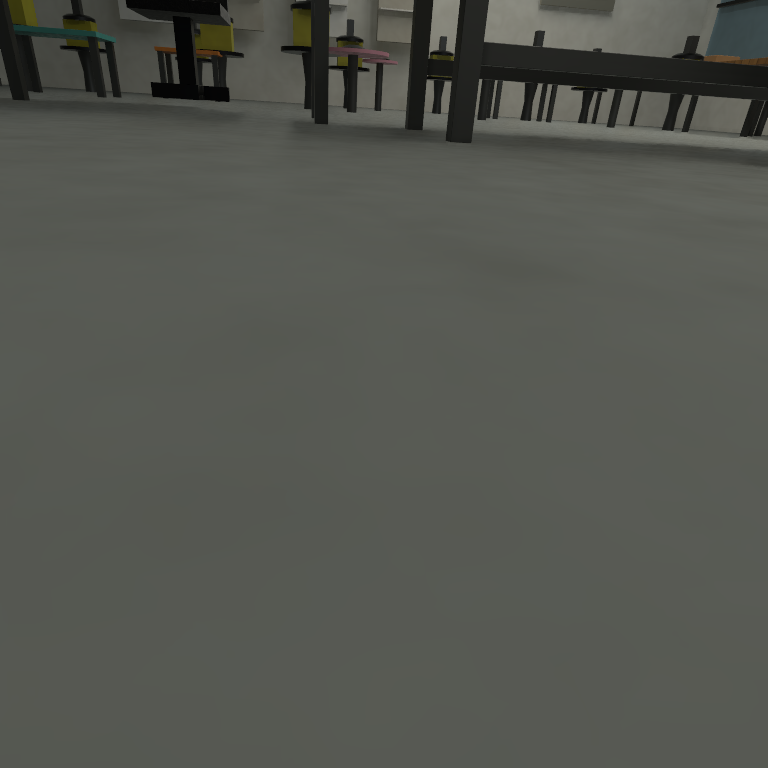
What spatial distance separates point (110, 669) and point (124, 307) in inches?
7.93

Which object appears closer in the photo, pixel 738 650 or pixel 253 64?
pixel 738 650

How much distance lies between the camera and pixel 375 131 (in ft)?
6.73

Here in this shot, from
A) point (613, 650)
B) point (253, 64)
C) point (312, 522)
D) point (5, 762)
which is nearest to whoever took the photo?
point (5, 762)

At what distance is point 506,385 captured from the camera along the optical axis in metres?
0.21

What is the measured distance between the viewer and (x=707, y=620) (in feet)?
0.38

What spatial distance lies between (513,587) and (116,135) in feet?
4.44

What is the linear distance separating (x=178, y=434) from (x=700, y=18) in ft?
50.93

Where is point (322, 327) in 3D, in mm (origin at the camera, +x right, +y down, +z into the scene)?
(-29, -27, 253)

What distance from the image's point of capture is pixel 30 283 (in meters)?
0.28

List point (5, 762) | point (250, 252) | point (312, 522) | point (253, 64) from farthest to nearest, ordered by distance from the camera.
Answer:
point (253, 64) > point (250, 252) > point (312, 522) > point (5, 762)

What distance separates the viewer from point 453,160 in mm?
1111

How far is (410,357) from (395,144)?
138.0 cm

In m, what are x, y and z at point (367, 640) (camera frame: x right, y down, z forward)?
(-0.003, 0.052, 0.107)

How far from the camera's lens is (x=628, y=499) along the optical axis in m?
0.15

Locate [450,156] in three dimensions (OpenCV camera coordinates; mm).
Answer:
(151, -515, 1199)

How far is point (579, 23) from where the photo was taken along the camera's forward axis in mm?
11258

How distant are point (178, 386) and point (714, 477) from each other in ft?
0.60

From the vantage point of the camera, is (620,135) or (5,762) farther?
(620,135)

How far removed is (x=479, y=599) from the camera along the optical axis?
118 mm

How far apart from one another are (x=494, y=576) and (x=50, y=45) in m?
13.66

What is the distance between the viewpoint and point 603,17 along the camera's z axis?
11.27 m

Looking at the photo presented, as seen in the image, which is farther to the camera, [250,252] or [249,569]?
[250,252]
